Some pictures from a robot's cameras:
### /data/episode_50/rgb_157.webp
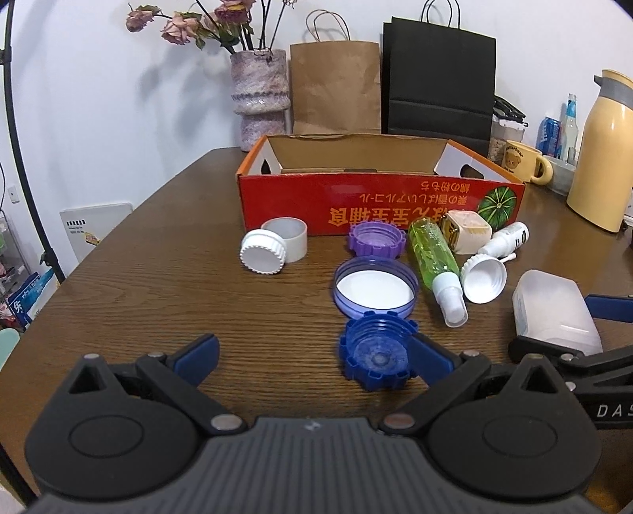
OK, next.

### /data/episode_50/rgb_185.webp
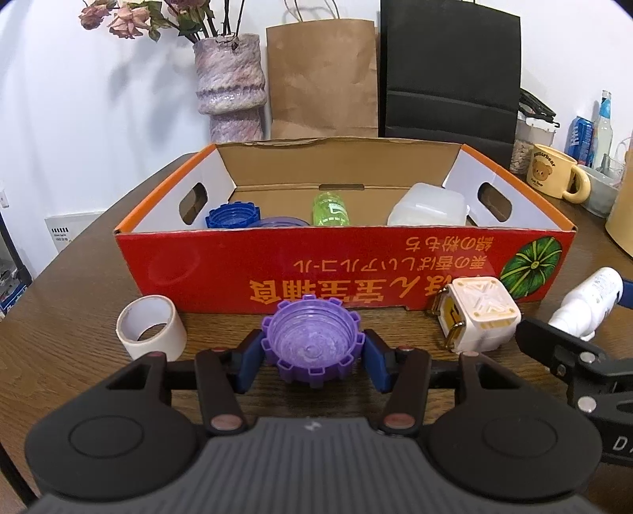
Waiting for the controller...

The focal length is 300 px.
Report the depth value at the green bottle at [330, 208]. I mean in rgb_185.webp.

10.1 inches

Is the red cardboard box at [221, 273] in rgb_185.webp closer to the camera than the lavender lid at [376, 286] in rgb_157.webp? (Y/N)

Y

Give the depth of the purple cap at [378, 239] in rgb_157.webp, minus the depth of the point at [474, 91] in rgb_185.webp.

-4.9 inches

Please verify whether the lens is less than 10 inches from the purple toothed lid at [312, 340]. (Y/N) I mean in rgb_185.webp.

Y

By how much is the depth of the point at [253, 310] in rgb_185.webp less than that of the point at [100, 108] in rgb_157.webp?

18.1 inches

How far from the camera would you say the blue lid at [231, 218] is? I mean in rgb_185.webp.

11.1 inches

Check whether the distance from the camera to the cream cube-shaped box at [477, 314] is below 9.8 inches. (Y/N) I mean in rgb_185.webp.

Y

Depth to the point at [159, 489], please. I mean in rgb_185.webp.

1.4 inches

